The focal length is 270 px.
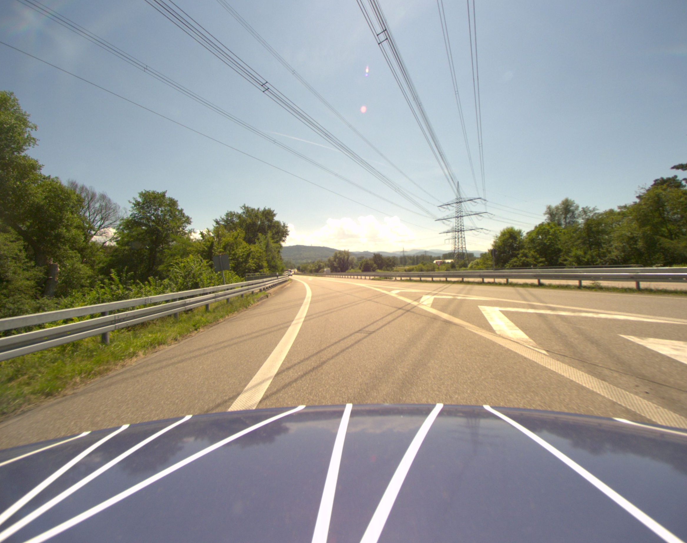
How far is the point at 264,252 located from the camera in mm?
38354

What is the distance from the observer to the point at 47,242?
34.9 metres

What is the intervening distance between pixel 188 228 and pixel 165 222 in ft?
14.4

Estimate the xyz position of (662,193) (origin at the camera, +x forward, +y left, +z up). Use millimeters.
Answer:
(31324, -38447, 9335)

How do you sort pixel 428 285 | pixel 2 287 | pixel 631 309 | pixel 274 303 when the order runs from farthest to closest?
pixel 2 287 > pixel 428 285 > pixel 274 303 > pixel 631 309

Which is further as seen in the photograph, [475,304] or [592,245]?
[592,245]

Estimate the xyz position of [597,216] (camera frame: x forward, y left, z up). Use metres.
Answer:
(40.09, -39.00, 8.46)

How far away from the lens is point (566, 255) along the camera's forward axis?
4150 centimetres

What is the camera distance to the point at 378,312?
944 centimetres

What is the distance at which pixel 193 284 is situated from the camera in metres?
14.1

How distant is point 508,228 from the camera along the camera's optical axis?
179 ft

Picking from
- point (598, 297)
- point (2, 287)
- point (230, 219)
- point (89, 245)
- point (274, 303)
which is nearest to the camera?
point (598, 297)

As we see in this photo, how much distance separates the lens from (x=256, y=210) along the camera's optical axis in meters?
58.8

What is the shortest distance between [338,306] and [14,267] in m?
34.9

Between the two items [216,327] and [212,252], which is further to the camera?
[212,252]

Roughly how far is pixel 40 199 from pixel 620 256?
241ft

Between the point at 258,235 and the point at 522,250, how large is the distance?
50.9 meters

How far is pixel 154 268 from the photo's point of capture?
41.1 m

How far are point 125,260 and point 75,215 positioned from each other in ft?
33.2

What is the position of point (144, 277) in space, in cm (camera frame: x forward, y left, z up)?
(3946, 2888, -85)

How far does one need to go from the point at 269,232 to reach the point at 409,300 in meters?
44.8

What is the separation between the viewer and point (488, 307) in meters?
9.00

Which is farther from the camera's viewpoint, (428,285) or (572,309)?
(428,285)
